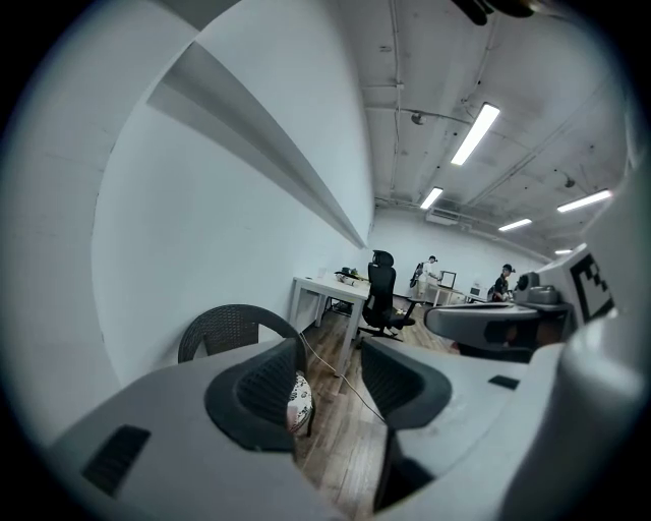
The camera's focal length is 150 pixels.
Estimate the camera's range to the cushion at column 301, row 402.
47.3 centimeters.

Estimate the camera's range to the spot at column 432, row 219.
440.5 centimeters.

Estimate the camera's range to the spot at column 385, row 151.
251.6 centimeters.

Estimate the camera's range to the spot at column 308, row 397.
51.0 centimeters.

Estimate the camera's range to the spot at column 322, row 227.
162.8 centimeters.

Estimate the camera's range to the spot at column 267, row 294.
96.4 centimeters.

